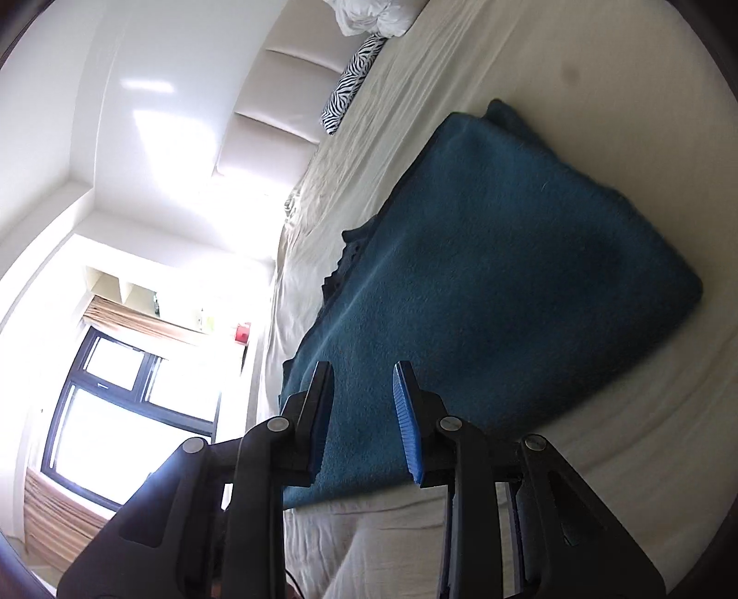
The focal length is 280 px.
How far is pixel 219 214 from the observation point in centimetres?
202.5

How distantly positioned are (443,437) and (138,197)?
2.738 meters

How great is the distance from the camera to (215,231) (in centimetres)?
213.9

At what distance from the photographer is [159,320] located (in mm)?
2348

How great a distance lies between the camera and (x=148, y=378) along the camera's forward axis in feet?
7.145

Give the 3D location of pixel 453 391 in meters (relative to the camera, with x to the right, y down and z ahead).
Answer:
(0.047, 0.050, 0.139)

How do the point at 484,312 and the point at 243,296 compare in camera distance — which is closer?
the point at 484,312

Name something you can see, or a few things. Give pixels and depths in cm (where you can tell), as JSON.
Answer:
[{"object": "bright window", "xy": [129, 406]}, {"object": "sweater", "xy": [507, 254], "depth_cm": 13.3}]

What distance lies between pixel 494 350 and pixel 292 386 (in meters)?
0.362

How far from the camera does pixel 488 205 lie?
15.4cm

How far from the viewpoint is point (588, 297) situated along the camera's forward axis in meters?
0.091

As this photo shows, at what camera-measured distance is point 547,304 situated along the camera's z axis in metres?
0.106

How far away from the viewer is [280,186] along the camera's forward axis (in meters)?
1.726

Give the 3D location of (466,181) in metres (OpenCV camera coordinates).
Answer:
(0.072, -0.081, 0.179)

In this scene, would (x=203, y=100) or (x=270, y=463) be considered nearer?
(x=270, y=463)

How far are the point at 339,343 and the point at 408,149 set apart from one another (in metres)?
0.244

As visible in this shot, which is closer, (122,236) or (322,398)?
(322,398)

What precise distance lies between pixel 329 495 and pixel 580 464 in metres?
0.227
